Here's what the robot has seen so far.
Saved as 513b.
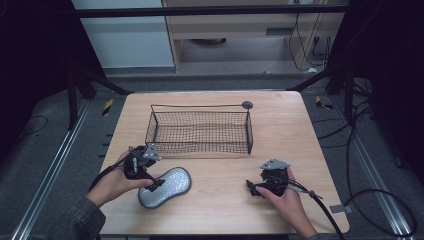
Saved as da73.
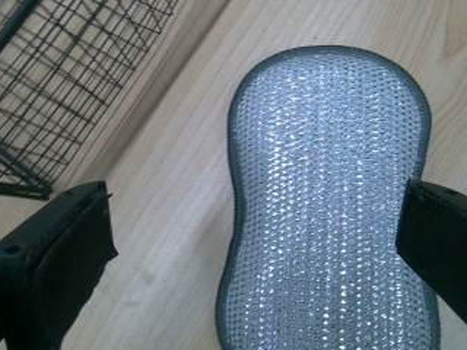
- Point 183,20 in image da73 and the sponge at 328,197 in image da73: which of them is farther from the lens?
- point 183,20 in image da73
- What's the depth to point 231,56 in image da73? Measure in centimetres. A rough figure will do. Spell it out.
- nineteen centimetres
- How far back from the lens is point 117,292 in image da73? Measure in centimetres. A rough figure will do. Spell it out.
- seventeen centimetres
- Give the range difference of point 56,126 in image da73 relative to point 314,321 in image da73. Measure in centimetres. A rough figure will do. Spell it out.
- four centimetres
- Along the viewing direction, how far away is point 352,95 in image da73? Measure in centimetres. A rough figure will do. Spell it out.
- sixteen centimetres
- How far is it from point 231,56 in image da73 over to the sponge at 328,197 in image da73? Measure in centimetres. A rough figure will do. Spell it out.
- ten centimetres
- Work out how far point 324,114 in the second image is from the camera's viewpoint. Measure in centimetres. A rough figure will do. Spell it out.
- sixteen centimetres
